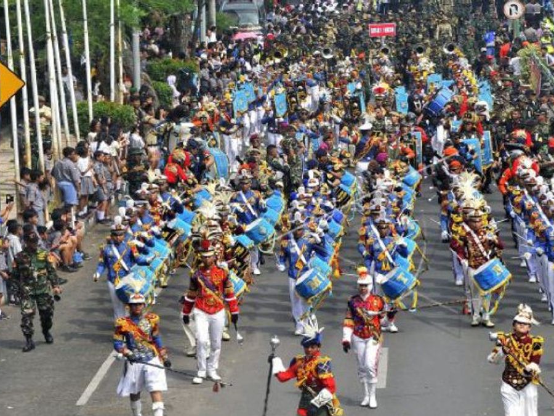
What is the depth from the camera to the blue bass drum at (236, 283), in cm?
2418.8
